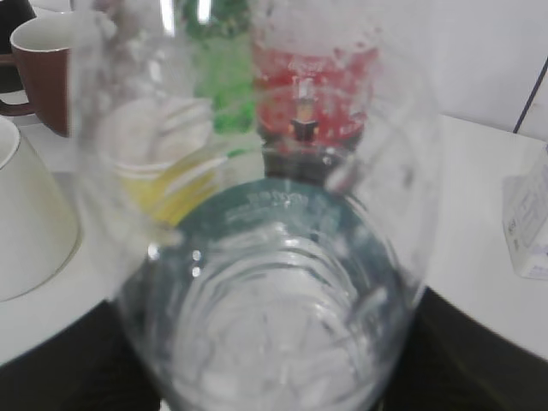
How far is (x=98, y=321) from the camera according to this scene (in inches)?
3.19

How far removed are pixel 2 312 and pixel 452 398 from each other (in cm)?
28.1

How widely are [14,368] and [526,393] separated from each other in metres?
0.075

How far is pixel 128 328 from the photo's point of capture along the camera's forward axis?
78mm

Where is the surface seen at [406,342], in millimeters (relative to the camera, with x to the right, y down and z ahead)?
(24, 28, 79)

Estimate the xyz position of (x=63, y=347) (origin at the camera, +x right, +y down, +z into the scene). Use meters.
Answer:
(-0.036, 0.027, 0.072)

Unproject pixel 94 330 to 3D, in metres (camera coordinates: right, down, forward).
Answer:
(-0.033, 0.026, 0.078)

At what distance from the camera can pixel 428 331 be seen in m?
0.076

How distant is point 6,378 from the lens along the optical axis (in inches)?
2.45

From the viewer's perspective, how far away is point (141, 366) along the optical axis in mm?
79

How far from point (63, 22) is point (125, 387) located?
1.159 ft

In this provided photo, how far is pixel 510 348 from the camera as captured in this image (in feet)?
0.236

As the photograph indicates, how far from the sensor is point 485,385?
59 mm

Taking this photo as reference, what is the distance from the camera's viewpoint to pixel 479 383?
0.060m

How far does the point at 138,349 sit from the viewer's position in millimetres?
77
